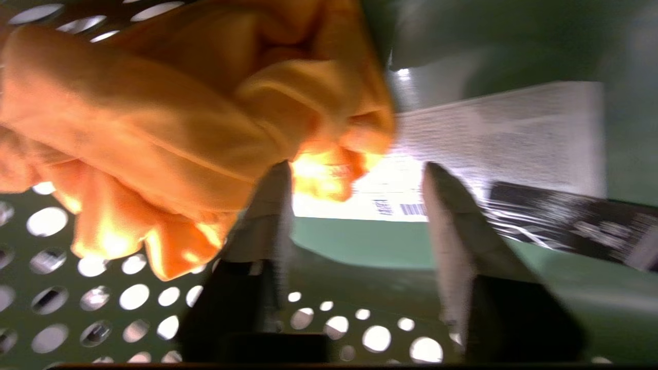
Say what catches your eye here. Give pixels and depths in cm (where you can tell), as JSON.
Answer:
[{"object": "orange cloth", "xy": [180, 113]}, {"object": "white printed label", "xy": [493, 129], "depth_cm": 14.4}]

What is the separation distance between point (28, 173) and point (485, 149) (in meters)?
0.218

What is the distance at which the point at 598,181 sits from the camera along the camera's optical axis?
14.0cm

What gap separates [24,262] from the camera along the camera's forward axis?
20.3cm

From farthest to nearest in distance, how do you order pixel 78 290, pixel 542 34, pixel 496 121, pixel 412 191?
pixel 78 290 > pixel 412 191 > pixel 496 121 > pixel 542 34

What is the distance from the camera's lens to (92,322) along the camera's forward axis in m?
0.223

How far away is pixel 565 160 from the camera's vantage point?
0.461ft

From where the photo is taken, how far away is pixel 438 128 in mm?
157

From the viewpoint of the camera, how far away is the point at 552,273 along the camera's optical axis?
182 mm

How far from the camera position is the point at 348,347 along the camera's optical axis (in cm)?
23.8

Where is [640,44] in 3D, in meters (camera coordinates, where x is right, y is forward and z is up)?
(0.102, 0.110, 0.046)

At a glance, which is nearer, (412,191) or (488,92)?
(488,92)

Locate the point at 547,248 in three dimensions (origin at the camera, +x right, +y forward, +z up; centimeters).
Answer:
(11.2, 17.2, -3.2)

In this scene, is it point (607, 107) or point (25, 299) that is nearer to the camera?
point (607, 107)

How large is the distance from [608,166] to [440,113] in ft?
0.225

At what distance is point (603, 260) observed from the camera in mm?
163

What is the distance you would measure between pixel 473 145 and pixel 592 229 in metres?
0.068
